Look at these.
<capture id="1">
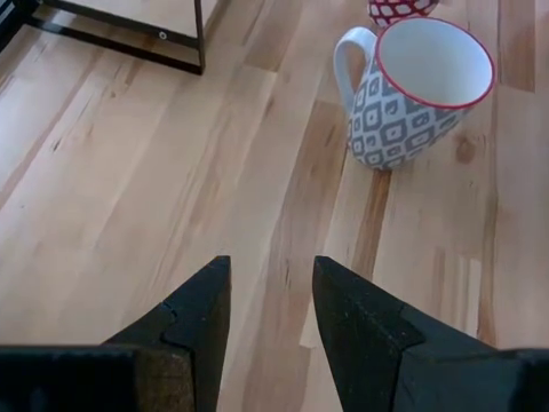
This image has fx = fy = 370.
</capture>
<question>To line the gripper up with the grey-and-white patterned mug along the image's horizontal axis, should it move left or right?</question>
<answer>right</answer>
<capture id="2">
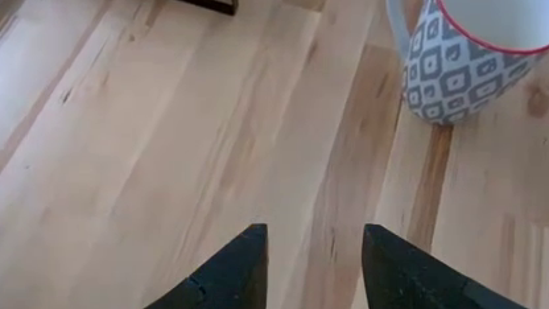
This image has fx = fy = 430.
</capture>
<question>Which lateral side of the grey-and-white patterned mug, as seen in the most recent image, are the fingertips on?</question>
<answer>left</answer>
